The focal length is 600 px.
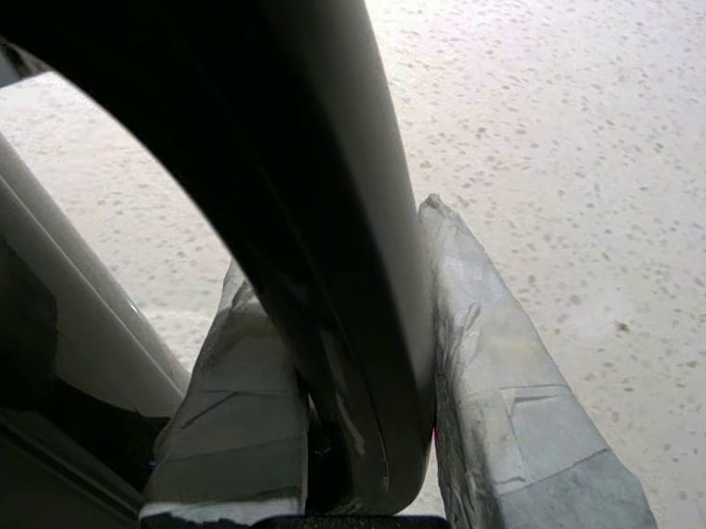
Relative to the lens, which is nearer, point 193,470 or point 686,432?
point 193,470

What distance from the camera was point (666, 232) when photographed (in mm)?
279

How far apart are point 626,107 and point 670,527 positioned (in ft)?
0.67

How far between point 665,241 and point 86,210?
0.28 metres

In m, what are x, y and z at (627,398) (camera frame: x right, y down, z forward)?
(0.106, 0.052, 0.240)

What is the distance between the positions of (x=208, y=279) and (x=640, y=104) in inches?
9.39

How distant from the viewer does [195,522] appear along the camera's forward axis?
6.7 centimetres

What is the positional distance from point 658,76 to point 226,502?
343 millimetres

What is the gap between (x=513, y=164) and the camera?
1.001 ft

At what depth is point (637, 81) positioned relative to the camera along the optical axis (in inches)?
13.02

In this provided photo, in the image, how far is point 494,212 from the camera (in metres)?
0.29

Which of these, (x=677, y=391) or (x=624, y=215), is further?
(x=624, y=215)

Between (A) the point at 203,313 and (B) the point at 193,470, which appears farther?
(A) the point at 203,313

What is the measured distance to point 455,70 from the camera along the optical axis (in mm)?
344

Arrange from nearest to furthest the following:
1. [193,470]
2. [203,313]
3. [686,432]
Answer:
1. [193,470]
2. [686,432]
3. [203,313]

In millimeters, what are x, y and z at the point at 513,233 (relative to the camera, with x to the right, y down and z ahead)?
(73, -14, 283)

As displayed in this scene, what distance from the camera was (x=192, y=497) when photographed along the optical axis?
0.07 meters

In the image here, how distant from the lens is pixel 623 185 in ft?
0.97

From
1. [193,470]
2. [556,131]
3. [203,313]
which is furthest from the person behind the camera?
[556,131]

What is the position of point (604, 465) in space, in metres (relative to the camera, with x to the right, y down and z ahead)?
(0.030, 0.024, 0.073)

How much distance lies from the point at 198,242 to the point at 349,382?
8.88 inches

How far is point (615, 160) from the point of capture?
0.994 ft

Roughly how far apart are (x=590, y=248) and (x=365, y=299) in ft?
0.76
